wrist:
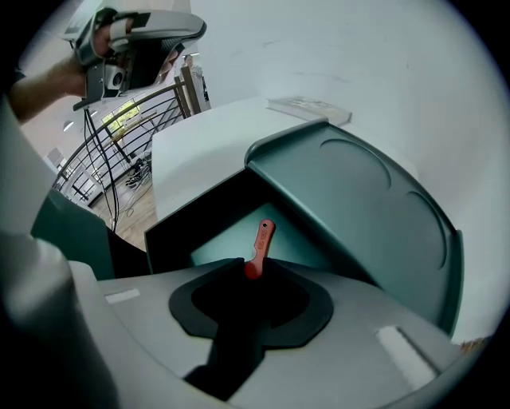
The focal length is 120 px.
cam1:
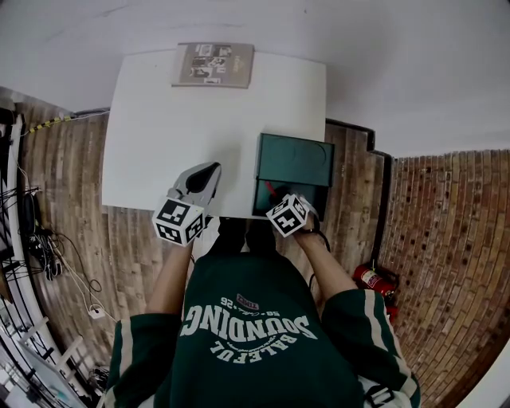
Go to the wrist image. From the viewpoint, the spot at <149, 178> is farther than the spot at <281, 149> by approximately 1.315 m.
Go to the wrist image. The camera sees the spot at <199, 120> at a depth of 0.389 m.
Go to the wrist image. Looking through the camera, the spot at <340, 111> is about 0.265 m away.
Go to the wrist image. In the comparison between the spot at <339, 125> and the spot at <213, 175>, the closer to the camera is the spot at <213, 175>.
